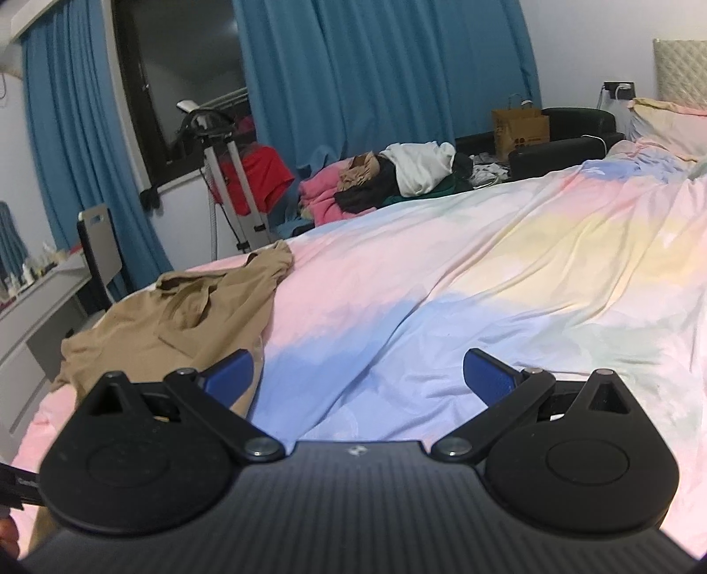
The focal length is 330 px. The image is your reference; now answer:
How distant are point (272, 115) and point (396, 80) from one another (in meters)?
0.66

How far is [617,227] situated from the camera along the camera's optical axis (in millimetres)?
405

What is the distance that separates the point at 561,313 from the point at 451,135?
1.53m

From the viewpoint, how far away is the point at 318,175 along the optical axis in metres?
1.44

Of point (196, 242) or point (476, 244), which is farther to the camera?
point (196, 242)

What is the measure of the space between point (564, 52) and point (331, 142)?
1.43 m

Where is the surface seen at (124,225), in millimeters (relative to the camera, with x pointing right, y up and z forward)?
(-1286, 266, 1447)

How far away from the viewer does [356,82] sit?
1.47 m

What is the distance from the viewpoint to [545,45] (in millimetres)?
1337

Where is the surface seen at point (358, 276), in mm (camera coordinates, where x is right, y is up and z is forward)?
(-1, -3, 470)

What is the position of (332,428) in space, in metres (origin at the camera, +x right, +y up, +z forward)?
(-0.022, -0.128, 0.249)

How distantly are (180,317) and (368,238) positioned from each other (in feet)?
1.10

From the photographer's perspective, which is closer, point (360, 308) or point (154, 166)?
point (360, 308)

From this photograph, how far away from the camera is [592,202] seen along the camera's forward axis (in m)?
0.51

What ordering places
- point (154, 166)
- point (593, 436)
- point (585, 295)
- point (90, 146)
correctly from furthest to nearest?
1. point (154, 166)
2. point (90, 146)
3. point (585, 295)
4. point (593, 436)

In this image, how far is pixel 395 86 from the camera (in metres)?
1.50

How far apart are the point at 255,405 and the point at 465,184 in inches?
44.58

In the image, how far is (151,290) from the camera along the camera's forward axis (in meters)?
0.58

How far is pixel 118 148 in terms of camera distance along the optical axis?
1307 mm

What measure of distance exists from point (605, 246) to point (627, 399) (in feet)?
1.45

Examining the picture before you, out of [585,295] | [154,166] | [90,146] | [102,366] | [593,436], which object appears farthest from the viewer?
[154,166]

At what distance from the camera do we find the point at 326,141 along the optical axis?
5.047ft

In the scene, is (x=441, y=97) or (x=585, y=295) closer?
(x=585, y=295)
